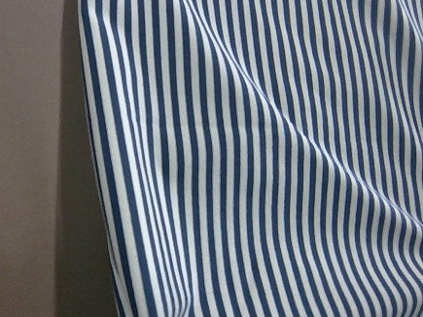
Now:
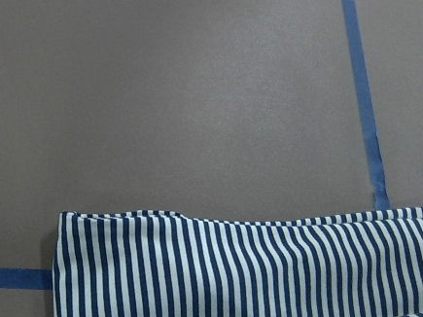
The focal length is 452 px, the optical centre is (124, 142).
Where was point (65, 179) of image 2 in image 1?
out of view
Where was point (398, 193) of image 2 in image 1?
out of view
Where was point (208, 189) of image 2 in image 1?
out of view
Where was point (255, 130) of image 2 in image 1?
out of view
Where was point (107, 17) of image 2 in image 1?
out of view
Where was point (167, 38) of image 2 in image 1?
out of view
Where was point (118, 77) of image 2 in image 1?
out of view
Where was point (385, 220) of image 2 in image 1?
out of view
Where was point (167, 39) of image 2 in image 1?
out of view
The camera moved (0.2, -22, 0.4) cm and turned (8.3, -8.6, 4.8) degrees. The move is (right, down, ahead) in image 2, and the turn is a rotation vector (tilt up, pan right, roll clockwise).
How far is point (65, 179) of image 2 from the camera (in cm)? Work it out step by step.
Same point in image 1: out of view, so can't triangulate
Estimated depth: about 25.3 cm
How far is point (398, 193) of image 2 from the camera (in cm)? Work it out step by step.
Same point in image 1: out of view, so can't triangulate
Estimated depth: about 27.3 cm
